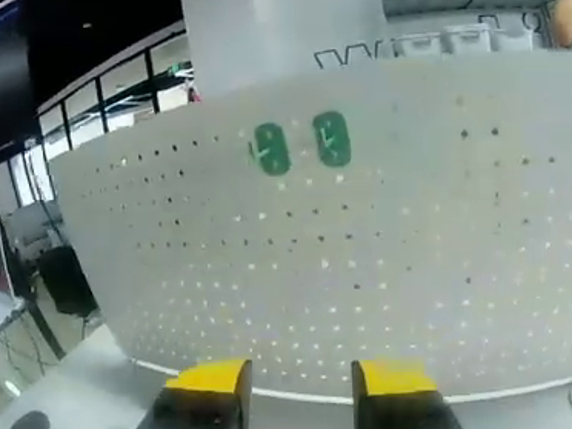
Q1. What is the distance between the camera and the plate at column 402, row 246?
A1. about 10.3 inches

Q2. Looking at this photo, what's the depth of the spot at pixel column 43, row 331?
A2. about 27.1 inches

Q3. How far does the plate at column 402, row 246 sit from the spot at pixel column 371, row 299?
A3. about 2.4 inches

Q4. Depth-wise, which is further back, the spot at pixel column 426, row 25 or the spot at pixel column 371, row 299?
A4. the spot at pixel column 426, row 25

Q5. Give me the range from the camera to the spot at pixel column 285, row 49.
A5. about 101.8 inches

